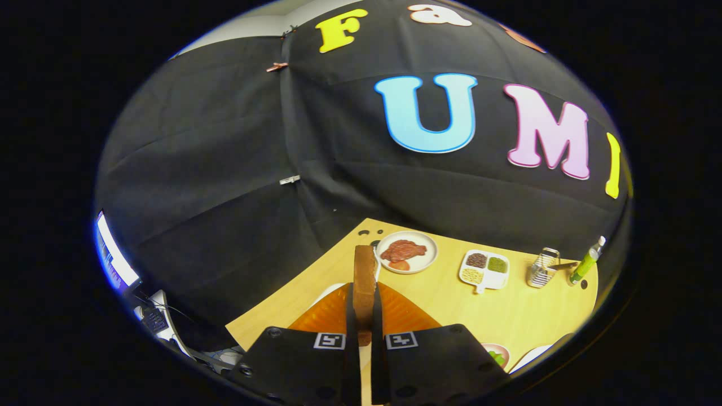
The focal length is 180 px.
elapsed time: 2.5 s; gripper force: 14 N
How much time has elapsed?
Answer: The elapsed time is 2.5 s.
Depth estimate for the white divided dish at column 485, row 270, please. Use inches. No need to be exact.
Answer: Roughly 17 inches.
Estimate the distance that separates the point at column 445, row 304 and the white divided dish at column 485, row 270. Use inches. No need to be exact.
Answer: Roughly 7 inches.
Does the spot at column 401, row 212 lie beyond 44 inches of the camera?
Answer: No.
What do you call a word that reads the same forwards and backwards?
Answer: A palindrome
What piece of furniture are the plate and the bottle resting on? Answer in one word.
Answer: Table
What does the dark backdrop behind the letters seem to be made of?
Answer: It seems to be made of black fabric.
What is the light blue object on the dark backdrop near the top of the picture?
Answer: It is a large cut-out letter U.
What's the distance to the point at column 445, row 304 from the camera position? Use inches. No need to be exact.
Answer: Roughly 15 inches.
